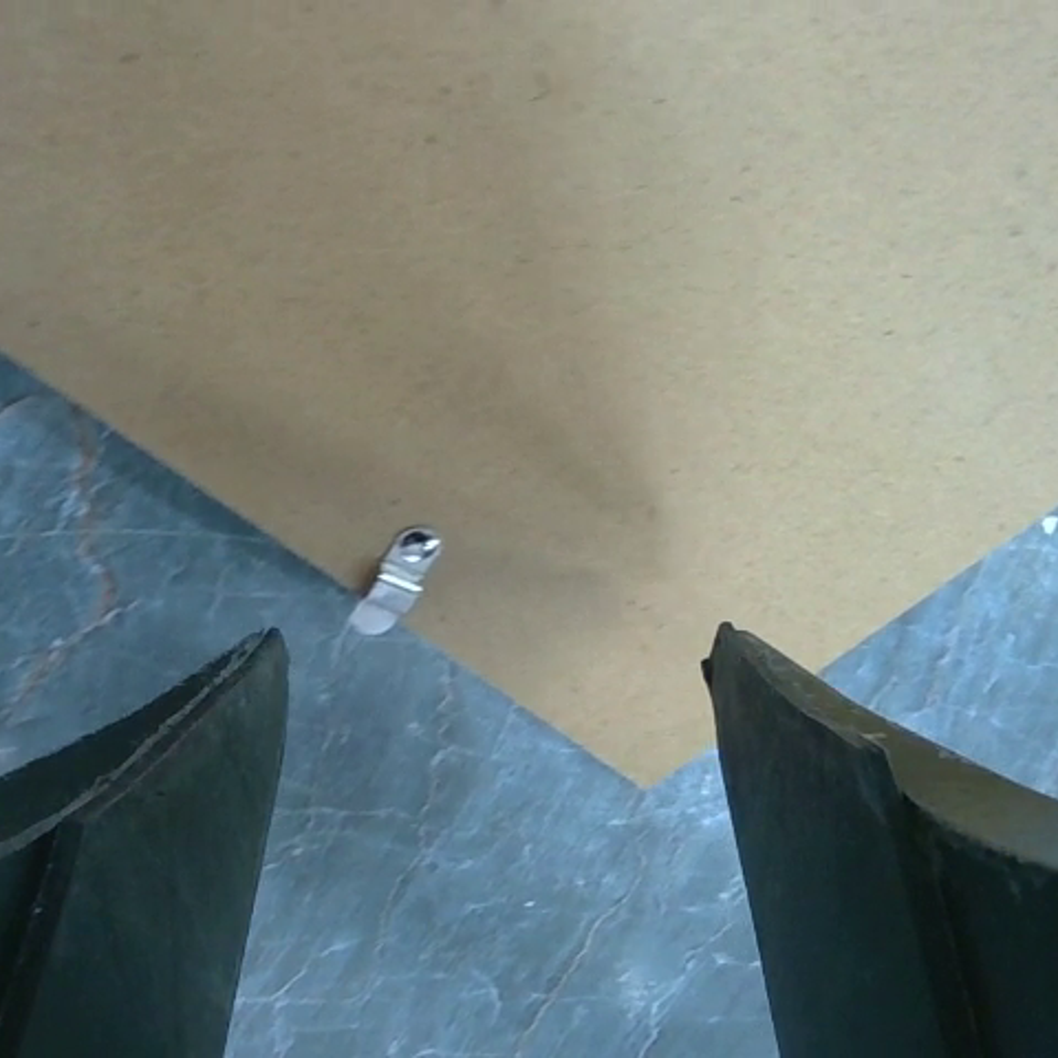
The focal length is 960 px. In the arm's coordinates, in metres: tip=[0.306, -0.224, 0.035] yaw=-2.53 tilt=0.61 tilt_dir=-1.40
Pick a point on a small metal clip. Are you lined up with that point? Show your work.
Small metal clip: pixel (411, 556)
Going straight down, the gripper lands at: (475, 611)
Offset right in the picture ≈ -0.011 m
Offset up in the picture ≈ 0.012 m
Picture right, in the arm's axes = (cos(yaw), sin(yaw)) = (cos(-2.53), sin(-2.53)) = (-0.819, -0.574)
Picture up, in the arm's axes = (-sin(yaw), cos(yaw)) = (0.574, -0.819)
Move = offset right × picture right + offset up × picture up = -0.011 × (-0.819, -0.574) + 0.012 × (0.574, -0.819) = (0.016, -0.004) m
Target = tip + move = (0.306, -0.224) + (0.016, -0.004) = (0.322, -0.228) m
Length of the move = √(0.016² + (-0.004)²) = 0.016 m
Lined up (within 0.02 m)? 0.016 < 0.02, so yes
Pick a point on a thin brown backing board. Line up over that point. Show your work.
Thin brown backing board: pixel (702, 296)
Going straight down, the gripper lands at: (475, 611)
Offset right in the picture ≈ 0.030 m
Offset up in the picture ≈ 0.053 m
Picture right, in the arm's axes = (cos(yaw), sin(yaw)) = (cos(-2.53), sin(-2.53)) = (-0.819, -0.574)
Picture up, in the arm's axes = (-sin(yaw), cos(yaw)) = (0.574, -0.819)
Move = offset right × picture right + offset up × picture up = 0.030 × (-0.819, -0.574) + 0.053 × (0.574, -0.819) = (0.006, -0.061) m
Target = tip + move = (0.306, -0.224) + (0.006, -0.061) = (0.312, -0.285) m
Length of the move = √(0.006² + (-0.061)²) = 0.061 m
Already lined up (within 0.02 m)? 0.061 ≥ 0.02, so no
